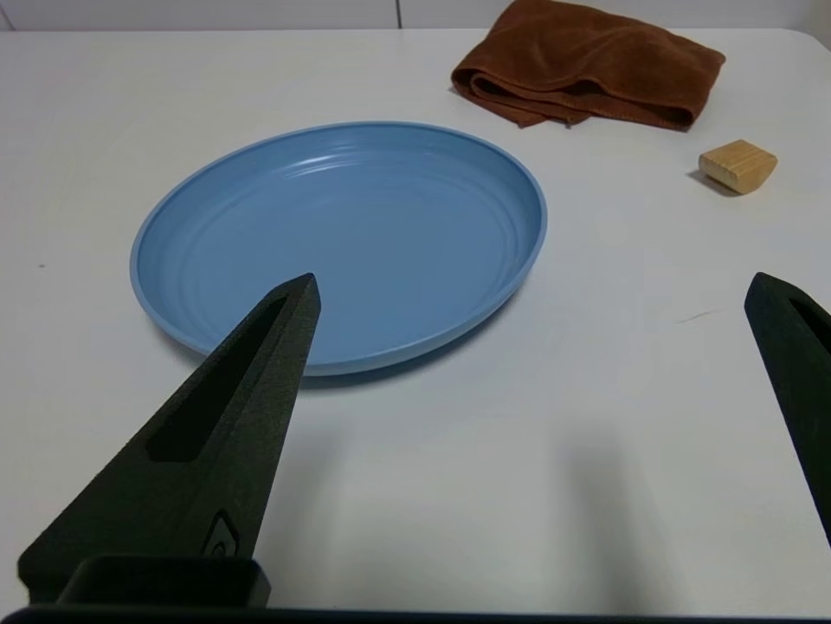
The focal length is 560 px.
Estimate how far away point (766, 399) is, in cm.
22.8
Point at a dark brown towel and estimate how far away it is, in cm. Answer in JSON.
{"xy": [571, 61], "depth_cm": 42.7}
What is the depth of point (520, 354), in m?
0.25
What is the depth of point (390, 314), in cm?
26.3
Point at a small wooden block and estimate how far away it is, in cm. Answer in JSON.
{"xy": [737, 163], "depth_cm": 33.0}
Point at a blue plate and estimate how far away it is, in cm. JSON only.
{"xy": [391, 206], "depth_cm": 32.2}
